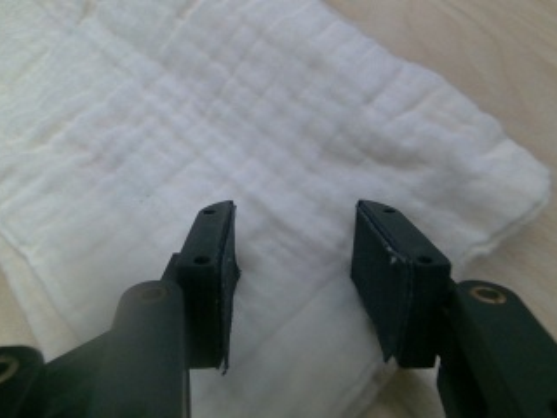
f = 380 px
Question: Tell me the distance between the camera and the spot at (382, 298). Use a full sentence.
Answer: The z-distance from the camera to the spot at (382, 298) is 7.9 centimetres.

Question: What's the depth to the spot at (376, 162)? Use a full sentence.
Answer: The camera sees the spot at (376, 162) at a depth of 10.5 centimetres.

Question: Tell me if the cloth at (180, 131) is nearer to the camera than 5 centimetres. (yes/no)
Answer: No

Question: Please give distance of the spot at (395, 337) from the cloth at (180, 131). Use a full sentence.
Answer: The actual distance between the spot at (395, 337) and the cloth at (180, 131) is close to 9.1 centimetres.

